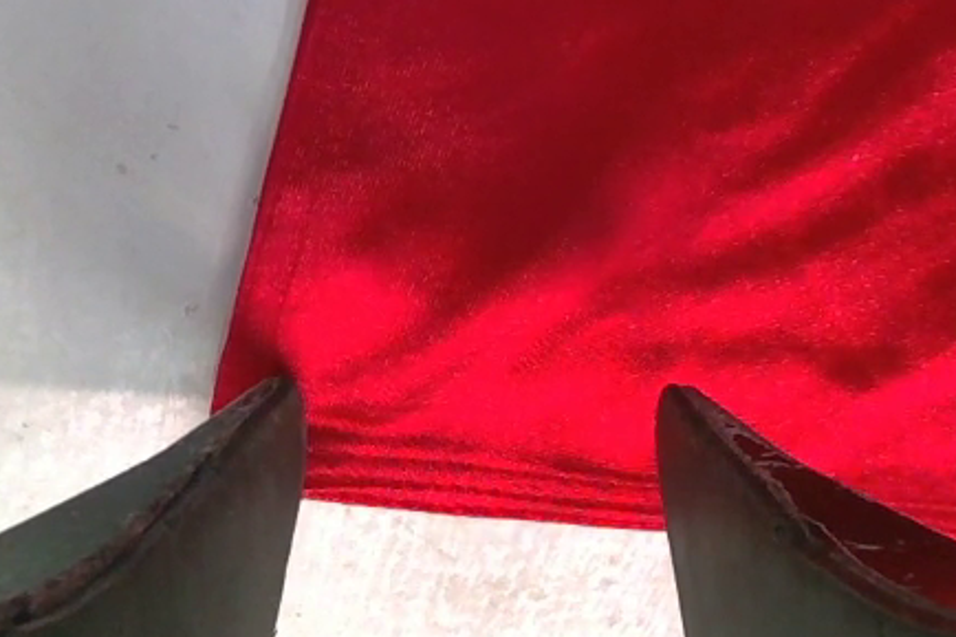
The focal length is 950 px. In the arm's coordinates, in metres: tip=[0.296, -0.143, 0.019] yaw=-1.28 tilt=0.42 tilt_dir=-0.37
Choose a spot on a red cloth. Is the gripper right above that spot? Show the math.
Red cloth: at (846, 102)
Going straight down, the gripper lands at: (450, 367)
Gap right in the picture ≈ 0.065 m
Gap up in the picture ≈ 0.040 m
Picture right, in the arm's axes = (cos(yaw), sin(yaw)) = (cos(-1.28), sin(-1.28)) = (0.287, -0.958)
Picture up, in the arm's axes = (-sin(yaw), cos(yaw)) = (0.958, 0.287)
Move = gap right × picture right + gap up × picture up = 0.065 × (0.287, -0.958) + 0.040 × (0.958, 0.287) = (0.057, -0.051) m
Goal = tip + move = (0.296, -0.143) + (0.057, -0.051) = (0.353, -0.194) m
Distance to move = √(0.057² + (-0.051)²) = 0.076 m
Lined up (within 0.02 m)? 0.076 ≥ 0.02, so no
